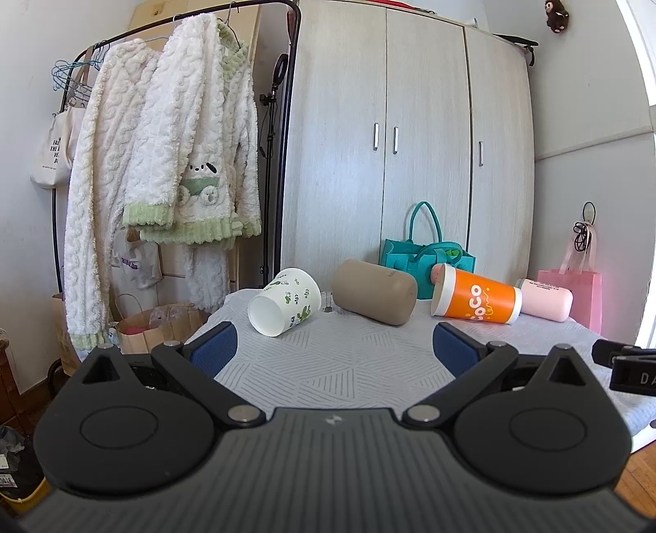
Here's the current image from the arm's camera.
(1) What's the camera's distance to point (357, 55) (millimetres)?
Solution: 951 mm.
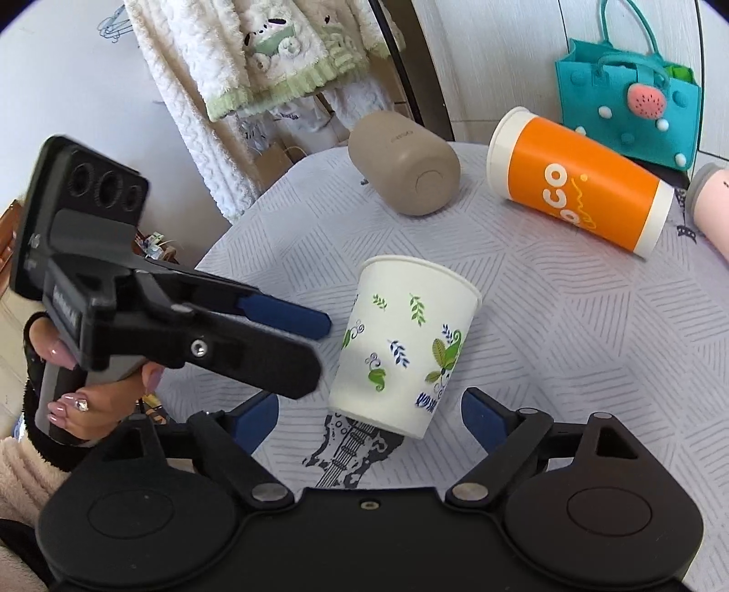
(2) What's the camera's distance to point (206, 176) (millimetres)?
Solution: 808 mm.
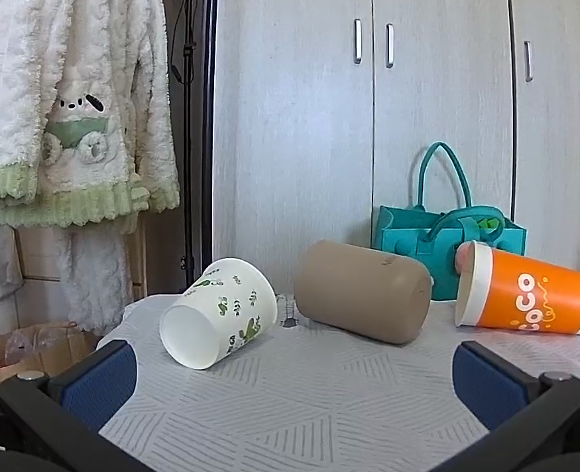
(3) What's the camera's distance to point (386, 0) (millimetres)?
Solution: 995 mm.
